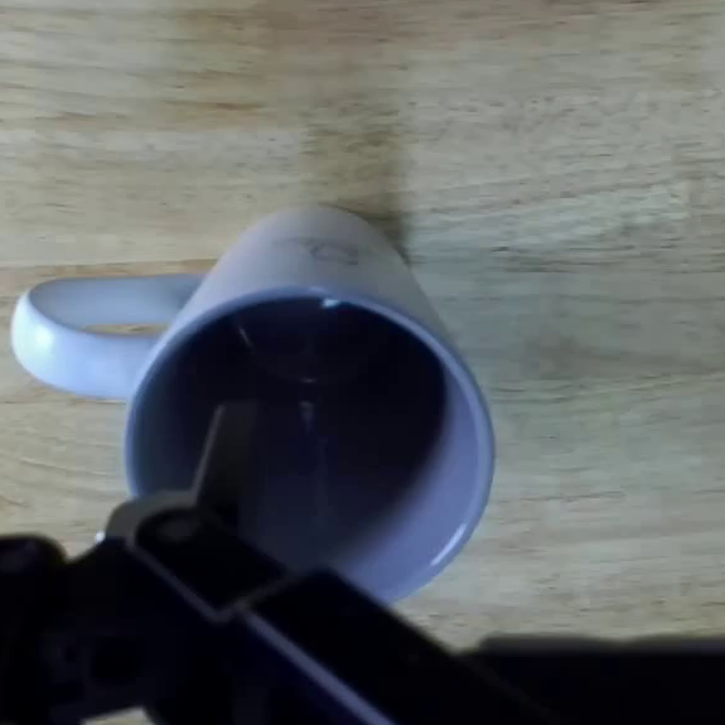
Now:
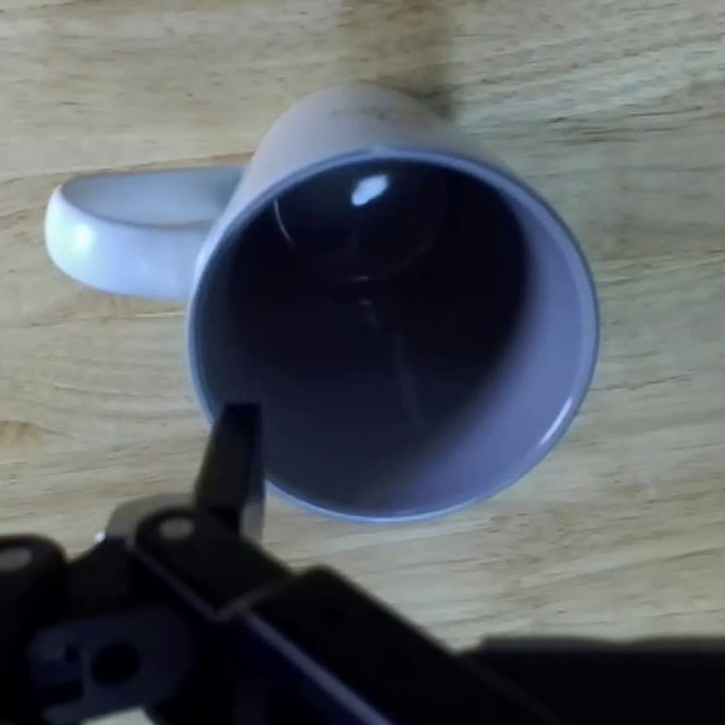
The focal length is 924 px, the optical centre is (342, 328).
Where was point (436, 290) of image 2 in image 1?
[376, 399]
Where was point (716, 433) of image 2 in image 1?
[646, 548]
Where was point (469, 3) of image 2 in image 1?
[422, 141]
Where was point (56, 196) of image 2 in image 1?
[24, 298]
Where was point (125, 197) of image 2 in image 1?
[87, 302]
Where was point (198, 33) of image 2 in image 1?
[176, 151]
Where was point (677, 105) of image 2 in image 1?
[611, 243]
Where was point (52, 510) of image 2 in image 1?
hidden
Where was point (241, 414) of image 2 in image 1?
on the gripper
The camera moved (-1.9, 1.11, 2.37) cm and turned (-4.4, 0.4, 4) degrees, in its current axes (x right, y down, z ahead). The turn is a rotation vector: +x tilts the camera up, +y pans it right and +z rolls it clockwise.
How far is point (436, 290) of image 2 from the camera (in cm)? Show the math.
Same point in image 1: (376, 399)
Lens distortion: small
With the camera's turn undone = (376, 399) rotated by (4.4, -0.4, -4) degrees = (372, 326)
Shift in x = 372 - 436 = -64 px
Pixels from centre = 372 - 342 = 30 px
Depth = (focal length × move right - pixels from centre × move ahead) / shift = (924 × (-1.9) - 30 × 2.37) / (-64) = (-1755.6 - 71.1) / (-64) = -1826.7 / (-64) = 28.5 cm
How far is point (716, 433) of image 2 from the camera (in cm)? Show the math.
Same point in image 1: (646, 548)
Lens distortion: small
With the camera's turn undone = (646, 548) rotated by (4.4, -0.4, -4) degrees = (647, 453)
Shift in x = 647 - 716 = -69 px
Pixels from centre = 647 - 342 = 305 px
Depth = (focal length × move right - pixels from centre × move ahead) / shift = (924 × (-1.9) - 305 × 2.37) / (-69) = (-1755.6 - 722.85) / (-69) = -2478.45 / (-69) = 35.9 cm
